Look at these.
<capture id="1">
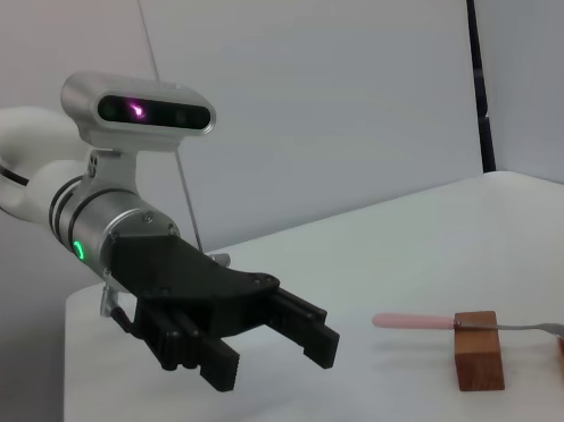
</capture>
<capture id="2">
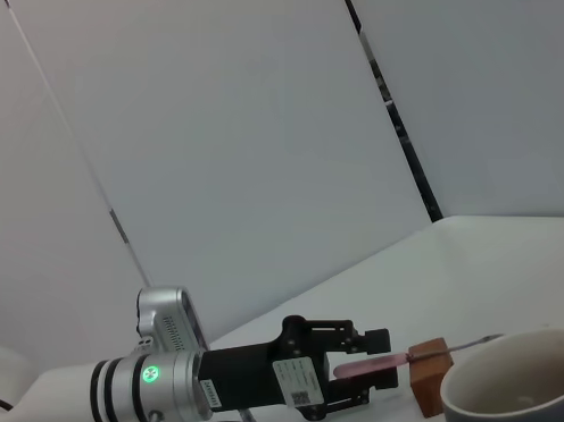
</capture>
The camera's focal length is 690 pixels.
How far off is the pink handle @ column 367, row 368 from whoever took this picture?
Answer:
It's roughly 52.8 centimetres from the lens.
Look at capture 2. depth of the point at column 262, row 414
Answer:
Depth: 60.6 centimetres.
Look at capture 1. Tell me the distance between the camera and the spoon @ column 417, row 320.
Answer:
50.9 centimetres, roughly.
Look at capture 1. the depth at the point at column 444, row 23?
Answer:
86.6 centimetres or so.
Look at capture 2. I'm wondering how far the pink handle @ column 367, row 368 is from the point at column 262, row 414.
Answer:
roughly 12.8 centimetres
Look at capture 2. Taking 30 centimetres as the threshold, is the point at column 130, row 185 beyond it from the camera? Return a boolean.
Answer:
true
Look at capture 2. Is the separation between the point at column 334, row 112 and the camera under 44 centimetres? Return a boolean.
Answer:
false
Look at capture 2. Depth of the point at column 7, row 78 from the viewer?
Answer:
79.6 centimetres, roughly.
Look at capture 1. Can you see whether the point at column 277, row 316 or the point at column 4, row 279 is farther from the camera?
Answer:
The point at column 4, row 279, it's more distant.
